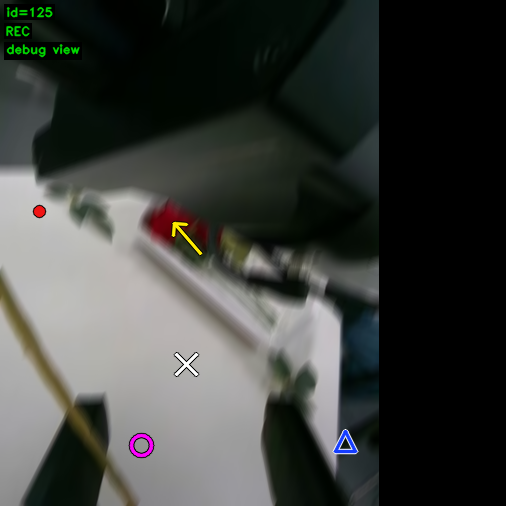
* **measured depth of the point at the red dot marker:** 20.8 in
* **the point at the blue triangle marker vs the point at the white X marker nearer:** The point at the white X marker
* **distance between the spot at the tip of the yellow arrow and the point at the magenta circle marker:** 14.6 in
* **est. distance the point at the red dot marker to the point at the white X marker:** 14.0 in
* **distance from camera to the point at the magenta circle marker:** 12.4 in
